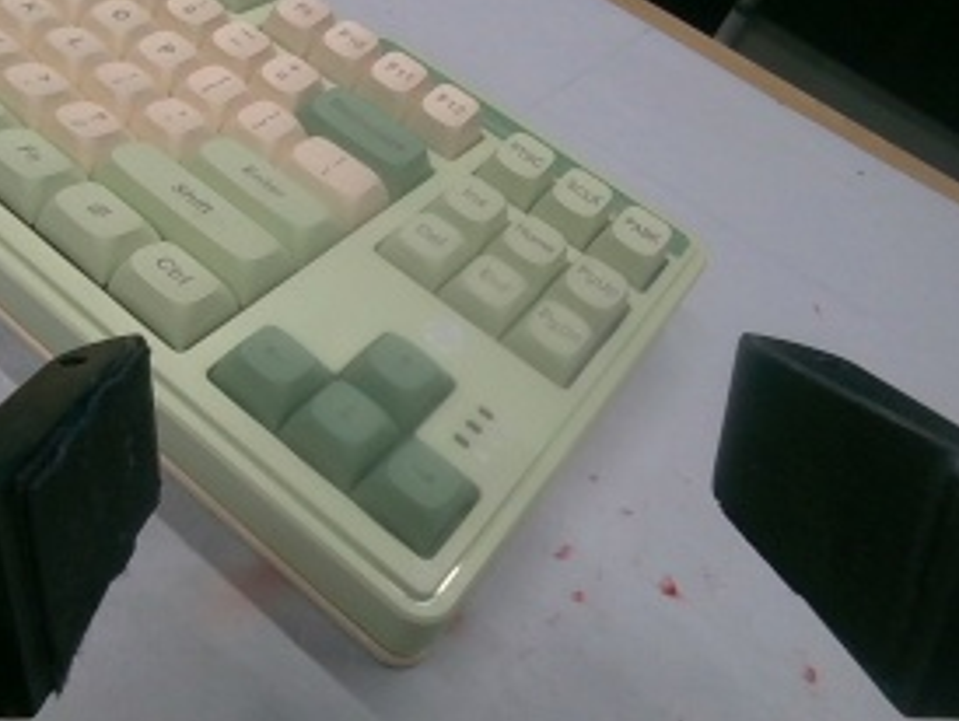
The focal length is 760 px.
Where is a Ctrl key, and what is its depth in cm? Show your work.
Pixel: (162, 285)
Edges: (133, 255), (209, 332)
Size in pixels = √((209 - 133)² + (332 - 255)²) = 108 px
Physical size ≈ 2.3 cm
Distance = focal length · physical size / size in pixels = 760 · 2.3 / 108 = 16.2 cm
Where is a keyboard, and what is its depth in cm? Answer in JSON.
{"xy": [204, 173], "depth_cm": 18.6}
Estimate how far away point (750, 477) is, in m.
0.090
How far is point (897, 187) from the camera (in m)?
0.373
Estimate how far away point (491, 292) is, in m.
0.183
